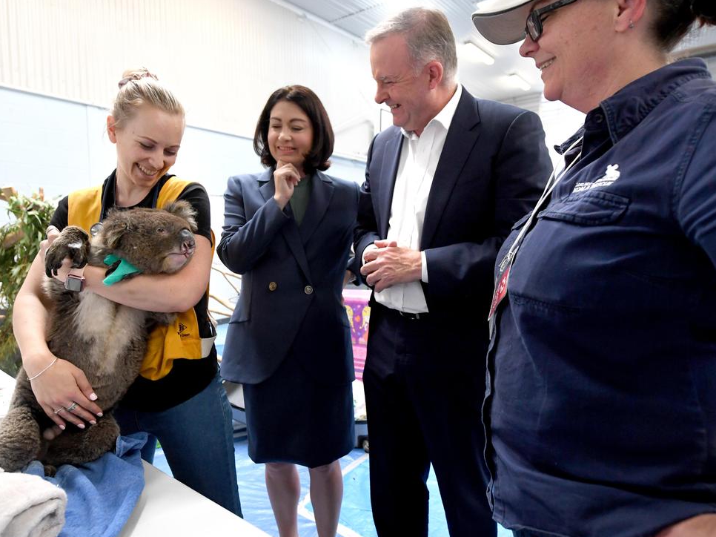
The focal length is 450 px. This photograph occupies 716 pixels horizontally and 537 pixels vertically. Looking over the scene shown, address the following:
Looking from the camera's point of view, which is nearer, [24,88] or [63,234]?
[63,234]

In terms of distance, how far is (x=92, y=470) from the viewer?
1075mm

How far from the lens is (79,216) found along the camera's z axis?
1.33m

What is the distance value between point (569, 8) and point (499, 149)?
601mm

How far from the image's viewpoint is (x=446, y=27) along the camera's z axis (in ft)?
4.94

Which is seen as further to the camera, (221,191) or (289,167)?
(221,191)

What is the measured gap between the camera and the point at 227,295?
6881 millimetres

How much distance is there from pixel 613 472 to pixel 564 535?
0.41ft

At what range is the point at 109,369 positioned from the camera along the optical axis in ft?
3.87

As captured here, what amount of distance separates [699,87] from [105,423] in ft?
4.63

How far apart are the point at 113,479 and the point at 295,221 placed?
1066 mm

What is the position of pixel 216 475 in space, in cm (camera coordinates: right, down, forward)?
(-41, 60, 129)

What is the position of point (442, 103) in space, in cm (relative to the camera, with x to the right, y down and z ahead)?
(28, -56, 152)

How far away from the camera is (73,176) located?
5067 mm

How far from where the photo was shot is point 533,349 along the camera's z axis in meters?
0.75

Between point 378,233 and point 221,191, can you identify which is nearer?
point 378,233

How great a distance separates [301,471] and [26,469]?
208 centimetres

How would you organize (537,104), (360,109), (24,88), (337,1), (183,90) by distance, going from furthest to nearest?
(537,104) → (360,109) → (337,1) → (183,90) → (24,88)

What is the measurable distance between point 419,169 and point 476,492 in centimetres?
105

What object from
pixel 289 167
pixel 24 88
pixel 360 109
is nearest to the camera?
pixel 289 167

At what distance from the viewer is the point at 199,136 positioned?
6.27m

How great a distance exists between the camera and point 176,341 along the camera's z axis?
4.10ft

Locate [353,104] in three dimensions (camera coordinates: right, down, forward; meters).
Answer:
(-0.09, -3.42, 9.39)
